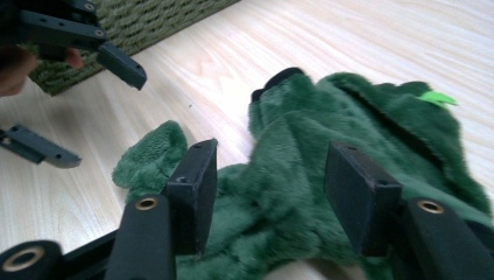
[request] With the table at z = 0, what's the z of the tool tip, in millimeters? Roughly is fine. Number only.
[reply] 85
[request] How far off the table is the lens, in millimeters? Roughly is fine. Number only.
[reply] 182
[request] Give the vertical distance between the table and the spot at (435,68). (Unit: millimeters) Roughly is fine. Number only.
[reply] 0
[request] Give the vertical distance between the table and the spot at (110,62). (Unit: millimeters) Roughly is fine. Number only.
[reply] 62
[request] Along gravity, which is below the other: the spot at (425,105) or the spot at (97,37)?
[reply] spot at (425,105)
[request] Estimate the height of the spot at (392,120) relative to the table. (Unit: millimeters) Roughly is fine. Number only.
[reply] 43
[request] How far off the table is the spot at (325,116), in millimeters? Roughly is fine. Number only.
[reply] 46
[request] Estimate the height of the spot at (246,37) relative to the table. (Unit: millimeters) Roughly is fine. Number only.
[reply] 0
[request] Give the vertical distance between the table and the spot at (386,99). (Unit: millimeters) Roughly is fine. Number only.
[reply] 45
